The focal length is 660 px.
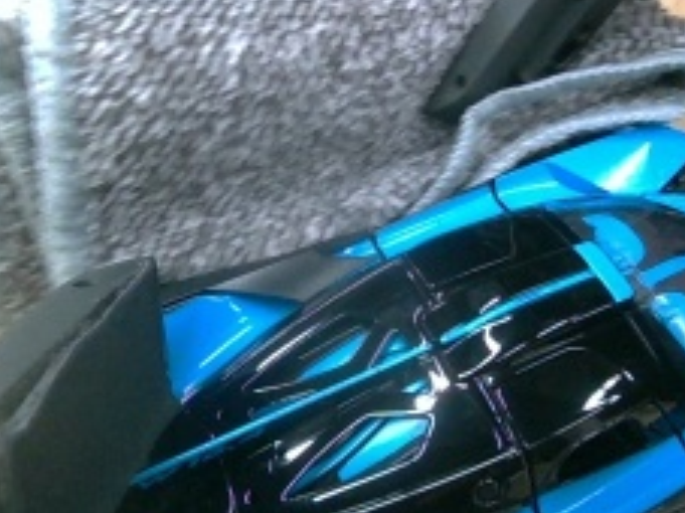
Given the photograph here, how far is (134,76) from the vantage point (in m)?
0.102

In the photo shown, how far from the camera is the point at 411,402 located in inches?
3.70

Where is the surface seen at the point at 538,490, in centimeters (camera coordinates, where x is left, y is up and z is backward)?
(-2.8, -3.3, -9.1)

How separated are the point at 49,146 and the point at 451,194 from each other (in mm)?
74

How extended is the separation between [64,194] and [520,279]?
0.073 m

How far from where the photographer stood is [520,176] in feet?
0.407

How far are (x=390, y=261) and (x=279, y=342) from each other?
0.023 m

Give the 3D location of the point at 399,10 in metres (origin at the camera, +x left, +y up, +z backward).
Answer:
(-0.011, 0.046, -0.122)

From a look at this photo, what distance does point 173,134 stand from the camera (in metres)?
0.107

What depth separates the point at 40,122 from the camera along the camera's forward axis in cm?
9.9

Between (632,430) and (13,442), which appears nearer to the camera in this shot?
(13,442)

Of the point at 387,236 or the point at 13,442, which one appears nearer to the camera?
the point at 13,442

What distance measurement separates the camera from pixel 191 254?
117mm

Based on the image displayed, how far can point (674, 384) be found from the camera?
0.319ft

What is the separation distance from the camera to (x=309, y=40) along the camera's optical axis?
114 mm

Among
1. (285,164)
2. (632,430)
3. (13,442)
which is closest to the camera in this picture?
(13,442)

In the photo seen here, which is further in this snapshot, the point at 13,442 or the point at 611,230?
the point at 611,230

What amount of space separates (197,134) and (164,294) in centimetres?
2.7

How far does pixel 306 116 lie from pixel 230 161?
0.016 meters

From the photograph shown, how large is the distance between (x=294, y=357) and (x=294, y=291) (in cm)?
1.2

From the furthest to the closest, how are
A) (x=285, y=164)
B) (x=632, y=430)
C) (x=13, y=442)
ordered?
(x=285, y=164)
(x=632, y=430)
(x=13, y=442)

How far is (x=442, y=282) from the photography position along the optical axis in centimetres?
10.6

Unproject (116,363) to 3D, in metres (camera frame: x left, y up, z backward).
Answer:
(0.025, -0.012, -0.074)
